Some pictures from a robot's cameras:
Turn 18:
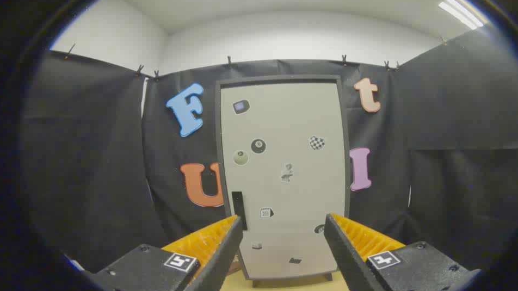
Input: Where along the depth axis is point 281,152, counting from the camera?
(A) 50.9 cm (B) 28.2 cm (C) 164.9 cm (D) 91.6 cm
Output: A
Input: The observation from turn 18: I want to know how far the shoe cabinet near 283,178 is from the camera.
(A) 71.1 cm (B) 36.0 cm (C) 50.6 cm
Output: C
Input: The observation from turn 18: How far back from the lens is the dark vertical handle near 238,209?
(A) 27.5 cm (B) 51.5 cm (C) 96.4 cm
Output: B
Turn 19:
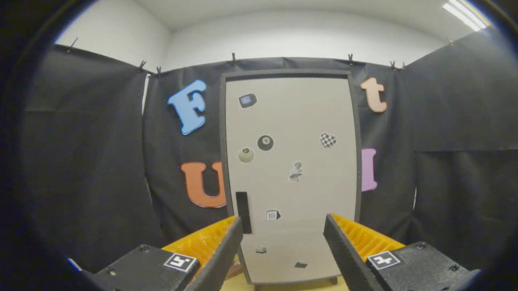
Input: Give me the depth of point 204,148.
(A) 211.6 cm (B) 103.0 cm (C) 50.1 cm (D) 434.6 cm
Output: B
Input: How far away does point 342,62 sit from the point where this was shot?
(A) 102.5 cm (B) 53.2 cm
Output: A
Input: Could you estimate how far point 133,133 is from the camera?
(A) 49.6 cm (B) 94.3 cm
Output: B
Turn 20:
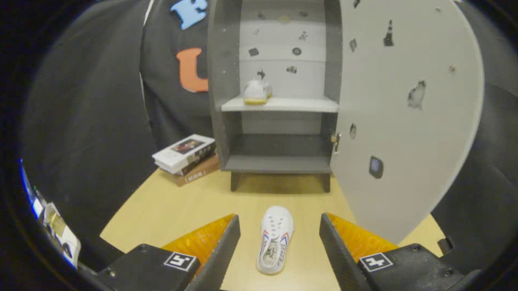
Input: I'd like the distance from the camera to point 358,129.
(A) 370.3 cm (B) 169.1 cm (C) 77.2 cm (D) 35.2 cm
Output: D
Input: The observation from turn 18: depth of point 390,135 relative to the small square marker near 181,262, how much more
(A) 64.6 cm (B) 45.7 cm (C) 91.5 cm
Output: C
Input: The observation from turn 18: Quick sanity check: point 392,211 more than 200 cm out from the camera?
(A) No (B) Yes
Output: A
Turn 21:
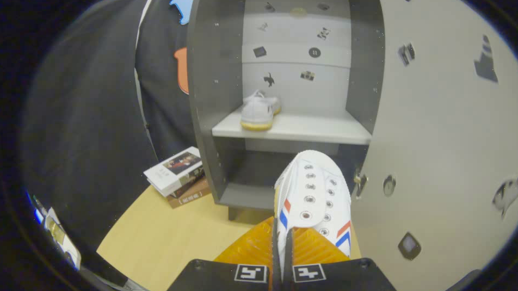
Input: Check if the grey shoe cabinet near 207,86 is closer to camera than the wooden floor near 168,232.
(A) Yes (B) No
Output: A
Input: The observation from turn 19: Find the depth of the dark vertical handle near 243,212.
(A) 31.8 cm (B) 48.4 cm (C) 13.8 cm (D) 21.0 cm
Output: B
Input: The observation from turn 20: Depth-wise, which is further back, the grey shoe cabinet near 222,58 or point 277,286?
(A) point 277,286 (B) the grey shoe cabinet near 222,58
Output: B
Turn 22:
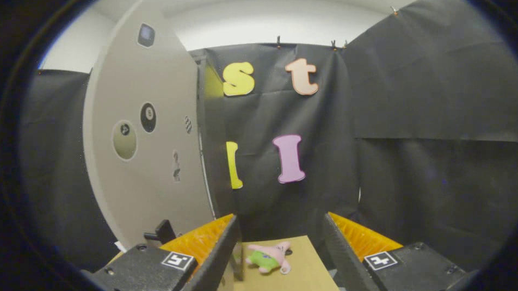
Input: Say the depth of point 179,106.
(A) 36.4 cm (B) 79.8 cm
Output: A
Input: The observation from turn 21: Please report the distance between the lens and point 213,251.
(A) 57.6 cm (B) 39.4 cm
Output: B
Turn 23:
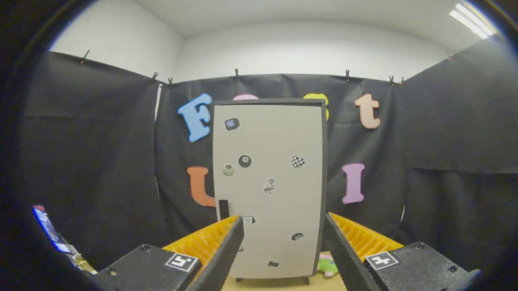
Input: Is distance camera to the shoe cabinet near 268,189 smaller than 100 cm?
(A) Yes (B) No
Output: A
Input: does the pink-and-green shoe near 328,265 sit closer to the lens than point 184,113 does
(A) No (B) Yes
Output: B
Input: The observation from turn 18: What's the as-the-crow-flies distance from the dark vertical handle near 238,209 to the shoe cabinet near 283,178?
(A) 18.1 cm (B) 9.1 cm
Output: A
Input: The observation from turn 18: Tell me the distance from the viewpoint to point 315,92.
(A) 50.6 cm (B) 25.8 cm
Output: A
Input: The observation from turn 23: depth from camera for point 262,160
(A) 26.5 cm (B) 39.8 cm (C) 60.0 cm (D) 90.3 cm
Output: C
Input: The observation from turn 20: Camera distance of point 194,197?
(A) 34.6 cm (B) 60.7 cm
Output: B
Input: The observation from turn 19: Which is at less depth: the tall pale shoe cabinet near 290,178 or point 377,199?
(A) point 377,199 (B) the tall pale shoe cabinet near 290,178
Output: B
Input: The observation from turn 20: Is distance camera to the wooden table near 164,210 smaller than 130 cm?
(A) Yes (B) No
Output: A
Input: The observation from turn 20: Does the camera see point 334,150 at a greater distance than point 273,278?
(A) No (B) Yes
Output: B
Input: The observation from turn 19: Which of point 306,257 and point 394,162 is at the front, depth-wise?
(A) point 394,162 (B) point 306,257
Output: B
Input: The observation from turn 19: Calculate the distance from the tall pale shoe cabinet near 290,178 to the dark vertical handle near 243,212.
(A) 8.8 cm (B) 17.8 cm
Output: B
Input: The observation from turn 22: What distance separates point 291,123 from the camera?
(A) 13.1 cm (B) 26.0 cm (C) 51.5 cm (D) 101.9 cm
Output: D
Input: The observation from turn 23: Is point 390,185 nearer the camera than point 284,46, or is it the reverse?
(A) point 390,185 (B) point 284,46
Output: A
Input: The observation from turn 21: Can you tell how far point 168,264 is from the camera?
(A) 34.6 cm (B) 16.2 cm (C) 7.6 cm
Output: A
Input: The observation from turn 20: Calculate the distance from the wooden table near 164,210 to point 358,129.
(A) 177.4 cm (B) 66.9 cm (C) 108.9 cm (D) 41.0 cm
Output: B
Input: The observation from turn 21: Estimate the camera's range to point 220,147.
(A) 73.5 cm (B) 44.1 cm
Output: B
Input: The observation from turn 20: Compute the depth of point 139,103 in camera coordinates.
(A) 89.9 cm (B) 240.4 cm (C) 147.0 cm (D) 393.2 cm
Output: A
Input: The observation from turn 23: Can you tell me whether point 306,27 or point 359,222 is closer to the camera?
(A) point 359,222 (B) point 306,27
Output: A
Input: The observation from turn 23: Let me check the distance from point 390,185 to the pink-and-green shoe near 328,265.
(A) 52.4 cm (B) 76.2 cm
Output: B
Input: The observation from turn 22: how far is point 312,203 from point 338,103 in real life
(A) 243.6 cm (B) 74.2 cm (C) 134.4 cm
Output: B
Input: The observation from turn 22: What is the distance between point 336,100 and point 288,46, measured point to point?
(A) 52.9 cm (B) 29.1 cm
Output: A
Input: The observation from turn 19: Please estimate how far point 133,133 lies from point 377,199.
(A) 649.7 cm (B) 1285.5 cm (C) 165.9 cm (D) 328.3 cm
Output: C
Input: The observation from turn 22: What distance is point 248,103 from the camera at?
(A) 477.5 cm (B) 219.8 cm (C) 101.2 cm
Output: C
